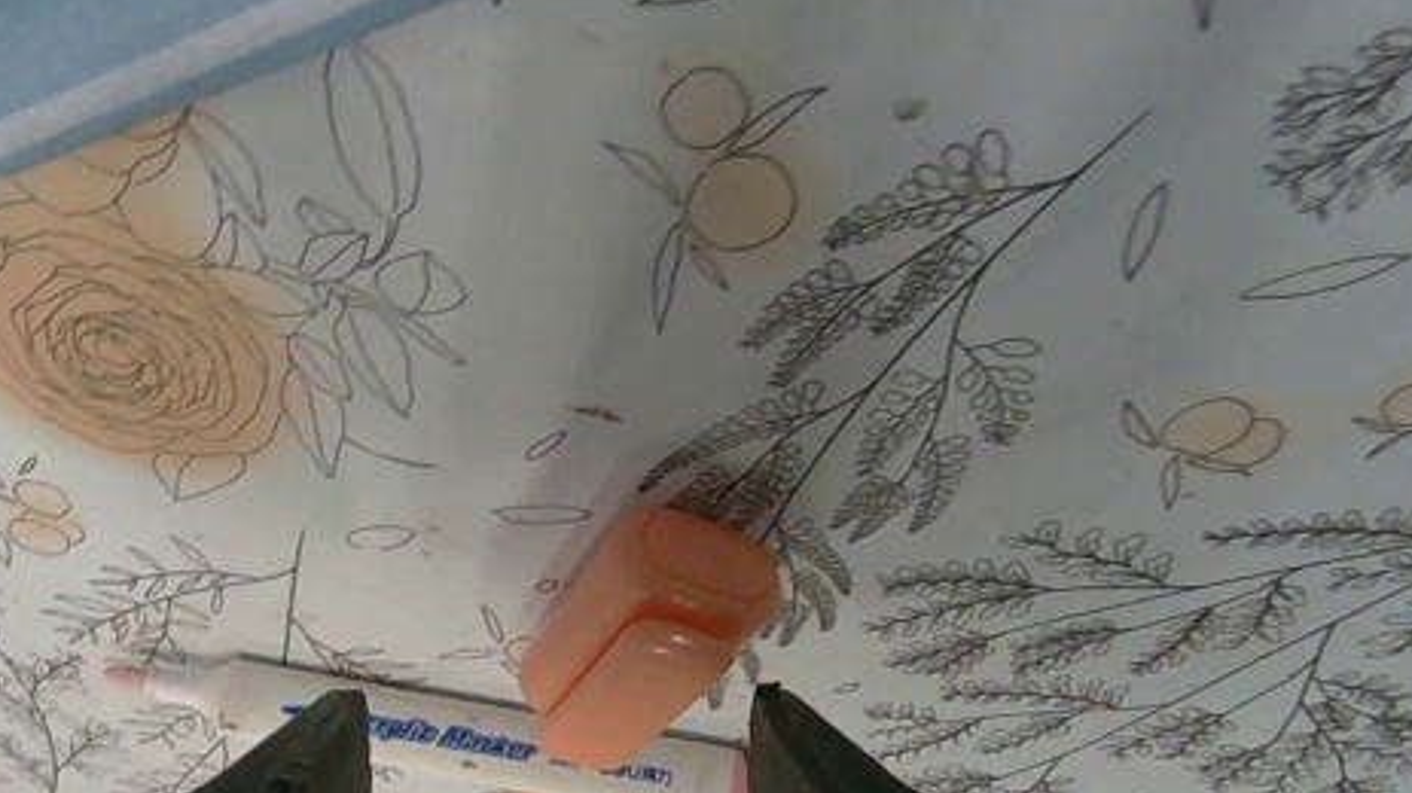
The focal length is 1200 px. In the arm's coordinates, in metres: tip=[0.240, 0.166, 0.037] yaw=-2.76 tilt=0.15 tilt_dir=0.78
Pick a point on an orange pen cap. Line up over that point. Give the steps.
Orange pen cap: at (648, 623)
Where the gripper would land: (575, 634)
Error right in the picture ≈ 0.010 m
Error up in the picture ≈ 0.008 m
Picture right, in the arm's axes = (cos(yaw), sin(yaw)) = (cos(-2.76), sin(-2.76)) = (-0.928, -0.372)
Picture up, in the arm's axes = (-sin(yaw), cos(yaw)) = (0.372, -0.928)
Move = error right · picture right + error up · picture up = 0.010 · (-0.928, -0.372) + 0.008 · (0.372, -0.928) = (-0.006, -0.011) m
Target = tip + move = (0.240, 0.166) + (-0.006, -0.011) = (0.234, 0.155) m
Length of the move = √((-0.006)² + (-0.011)²) = 0.013 m
Lined up already (within 0.02 m)? 0.013 < 0.02, so yes
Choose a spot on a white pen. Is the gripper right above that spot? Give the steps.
White pen: at (422, 733)
Where the gripper would land: (575, 634)
Error right in the picture ≈ -0.026 m
Error up in the picture ≈ -0.042 m
Picture right, in the arm's axes = (cos(yaw), sin(yaw)) = (cos(-2.76), sin(-2.76)) = (-0.928, -0.372)
Picture up, in the arm's axes = (-sin(yaw), cos(yaw)) = (0.372, -0.928)
Move = error right · picture right + error up · picture up = -0.026 · (-0.928, -0.372) + (-0.042) · (0.372, -0.928) = (0.009, 0.049) m
Target = tip + move = (0.240, 0.166) + (0.009, 0.049) = (0.249, 0.215) m
Length of the move = √(0.009² + 0.049²) = 0.050 m
Lined up (within 0.02 m)? 0.050 ≥ 0.02, so no
